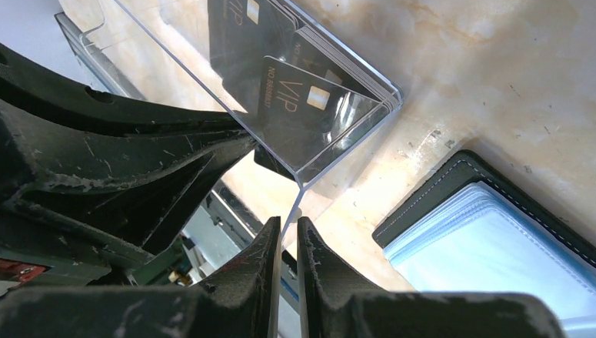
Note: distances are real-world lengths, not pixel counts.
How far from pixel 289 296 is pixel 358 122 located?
14.87 inches

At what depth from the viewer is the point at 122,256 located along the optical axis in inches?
4.85

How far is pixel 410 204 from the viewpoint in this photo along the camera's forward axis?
163 millimetres

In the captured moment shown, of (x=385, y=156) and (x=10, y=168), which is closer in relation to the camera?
(x=10, y=168)

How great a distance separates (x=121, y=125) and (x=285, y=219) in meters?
0.22

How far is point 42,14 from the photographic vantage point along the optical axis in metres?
0.55

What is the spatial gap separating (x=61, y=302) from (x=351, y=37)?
0.440ft

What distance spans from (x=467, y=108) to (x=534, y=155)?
0.03 meters

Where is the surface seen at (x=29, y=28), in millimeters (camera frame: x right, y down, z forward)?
(-442, -230, 546)

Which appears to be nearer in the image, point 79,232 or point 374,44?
point 79,232

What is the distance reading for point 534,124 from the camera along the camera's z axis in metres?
0.10

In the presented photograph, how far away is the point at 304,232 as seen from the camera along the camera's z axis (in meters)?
0.12

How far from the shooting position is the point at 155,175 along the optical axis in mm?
105

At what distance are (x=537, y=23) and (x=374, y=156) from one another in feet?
0.30

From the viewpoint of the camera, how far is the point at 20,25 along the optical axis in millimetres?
533

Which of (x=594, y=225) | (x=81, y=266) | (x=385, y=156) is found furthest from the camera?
(x=385, y=156)

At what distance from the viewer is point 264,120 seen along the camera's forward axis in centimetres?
15.0

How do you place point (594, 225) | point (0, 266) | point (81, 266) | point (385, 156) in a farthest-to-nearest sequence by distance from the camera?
point (385, 156) → point (594, 225) → point (81, 266) → point (0, 266)

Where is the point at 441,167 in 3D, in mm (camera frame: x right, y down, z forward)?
(59, -1, 137)

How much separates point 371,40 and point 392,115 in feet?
0.10

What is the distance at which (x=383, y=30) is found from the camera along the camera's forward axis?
0.13m

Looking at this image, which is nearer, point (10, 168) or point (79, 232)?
point (10, 168)

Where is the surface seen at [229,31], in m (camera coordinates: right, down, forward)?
(-0.039, -0.077, 0.189)
